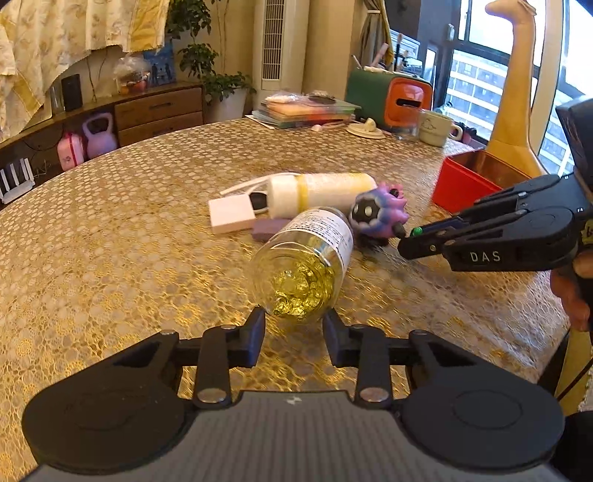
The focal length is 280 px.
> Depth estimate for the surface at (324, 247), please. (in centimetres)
14.5 centimetres
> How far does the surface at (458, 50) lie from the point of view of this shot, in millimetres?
1972 millimetres
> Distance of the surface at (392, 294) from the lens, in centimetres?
21.0 centimetres
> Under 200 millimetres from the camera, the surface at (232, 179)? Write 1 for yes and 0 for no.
0
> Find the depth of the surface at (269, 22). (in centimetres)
128.5 centimetres
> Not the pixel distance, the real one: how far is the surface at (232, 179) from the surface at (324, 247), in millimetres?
243 millimetres
